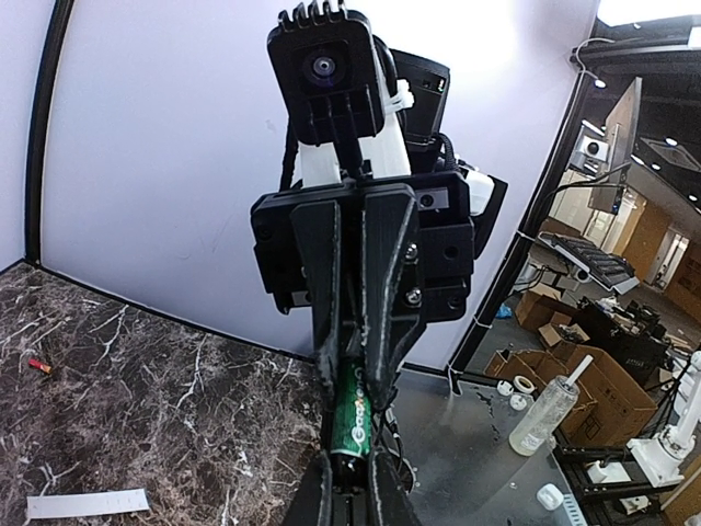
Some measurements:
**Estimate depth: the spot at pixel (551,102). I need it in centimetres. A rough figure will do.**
58 centimetres

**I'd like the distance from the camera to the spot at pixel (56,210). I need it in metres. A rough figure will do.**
0.66 metres

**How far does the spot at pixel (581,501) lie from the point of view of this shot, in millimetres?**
515 millimetres

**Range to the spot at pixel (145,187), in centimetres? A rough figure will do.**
65 centimetres

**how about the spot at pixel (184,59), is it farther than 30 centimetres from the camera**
yep

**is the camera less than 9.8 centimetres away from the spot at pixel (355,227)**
nope

